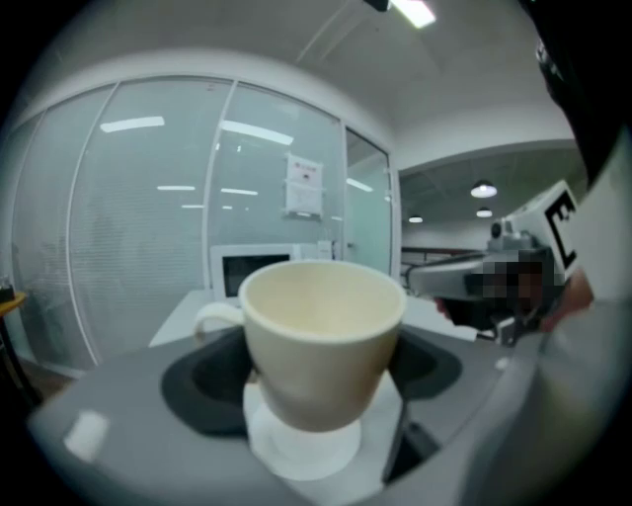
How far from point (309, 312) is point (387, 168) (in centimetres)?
224.6

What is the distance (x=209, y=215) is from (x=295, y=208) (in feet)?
1.892

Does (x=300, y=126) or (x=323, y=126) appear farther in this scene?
(x=323, y=126)

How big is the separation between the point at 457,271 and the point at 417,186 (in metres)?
5.293

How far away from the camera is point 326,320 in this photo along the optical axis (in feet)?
0.462

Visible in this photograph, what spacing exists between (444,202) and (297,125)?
213.32 inches

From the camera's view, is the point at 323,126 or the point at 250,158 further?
the point at 323,126

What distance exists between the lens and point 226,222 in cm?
82.5

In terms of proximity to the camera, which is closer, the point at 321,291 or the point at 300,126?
the point at 321,291

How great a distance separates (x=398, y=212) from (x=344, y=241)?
1065 millimetres

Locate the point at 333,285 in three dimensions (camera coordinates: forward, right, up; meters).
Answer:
(0.139, 0.014, -0.029)

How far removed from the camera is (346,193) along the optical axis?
1276mm

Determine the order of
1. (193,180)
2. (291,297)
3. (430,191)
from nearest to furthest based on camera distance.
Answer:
1. (291,297)
2. (193,180)
3. (430,191)

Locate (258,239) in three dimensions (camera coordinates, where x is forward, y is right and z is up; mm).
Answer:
(939, -398, 99)

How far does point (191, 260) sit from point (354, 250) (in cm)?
199.9

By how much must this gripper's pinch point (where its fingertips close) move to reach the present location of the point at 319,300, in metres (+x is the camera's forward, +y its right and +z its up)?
(0.032, -0.007, 0.008)

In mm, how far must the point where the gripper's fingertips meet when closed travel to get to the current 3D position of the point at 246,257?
512

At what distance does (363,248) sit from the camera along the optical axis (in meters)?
2.111

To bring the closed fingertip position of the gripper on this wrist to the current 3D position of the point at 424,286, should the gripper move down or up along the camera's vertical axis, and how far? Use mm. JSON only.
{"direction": "up", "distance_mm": 24}

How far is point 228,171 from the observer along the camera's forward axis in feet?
2.609

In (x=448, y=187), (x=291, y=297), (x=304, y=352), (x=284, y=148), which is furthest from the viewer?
(x=448, y=187)

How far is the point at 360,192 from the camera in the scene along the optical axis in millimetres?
2007

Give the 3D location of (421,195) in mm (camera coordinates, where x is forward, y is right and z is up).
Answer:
(4325, 3503, 2038)

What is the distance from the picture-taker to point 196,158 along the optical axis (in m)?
0.672

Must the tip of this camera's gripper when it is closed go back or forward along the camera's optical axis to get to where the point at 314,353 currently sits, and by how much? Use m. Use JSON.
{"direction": "back", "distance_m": 0.043}

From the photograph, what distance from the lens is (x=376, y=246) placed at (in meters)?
1.962

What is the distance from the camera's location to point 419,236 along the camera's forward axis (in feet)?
16.001
